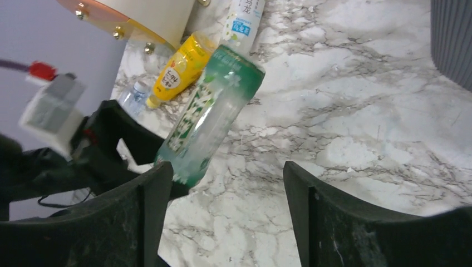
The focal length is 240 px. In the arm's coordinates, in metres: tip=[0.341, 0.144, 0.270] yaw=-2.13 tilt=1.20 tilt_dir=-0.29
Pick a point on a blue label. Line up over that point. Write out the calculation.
Blue label: pixel (240, 28)
Spot straight below the gripper: (331, 181)
Error right in the image ≈ -0.112 m
Error up in the image ≈ 0.269 m
Image right, in the arm's axes = (cos(yaw), sin(yaw)) = (cos(-2.13), sin(-2.13)) = (-0.531, -0.848)
Image up, in the arm's axes = (-sin(yaw), cos(yaw)) = (0.848, -0.531)
Move = error right × image right + error up × image up = -0.112 × (-0.531, -0.848) + 0.269 × (0.848, -0.531) = (0.288, -0.048) m
New position = tip + move = (0.341, 0.144) + (0.288, -0.048) = (0.629, 0.096) m
Distance to move = √(0.288² + (-0.048)²) = 0.292 m
Lined up to begin with (within 0.02 m)? 0.292 ≥ 0.02, so no
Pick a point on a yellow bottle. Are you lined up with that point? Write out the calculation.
Yellow bottle: pixel (181, 73)
Spot straight below the gripper: (331, 181)
Error right in the image ≈ -0.267 m
Error up in the image ≈ 0.231 m
Image right, in the arm's axes = (cos(yaw), sin(yaw)) = (cos(-2.13), sin(-2.13)) = (-0.531, -0.848)
Image up, in the arm's axes = (-sin(yaw), cos(yaw)) = (0.848, -0.531)
Move = error right × image right + error up × image up = -0.267 × (-0.531, -0.848) + 0.231 × (0.848, -0.531) = (0.338, 0.104) m
New position = tip + move = (0.341, 0.144) + (0.338, 0.104) = (0.679, 0.248) m
Distance to move = √(0.338² + 0.104²) = 0.354 m
Lined up (within 0.02 m)? 0.354 ≥ 0.02, so no
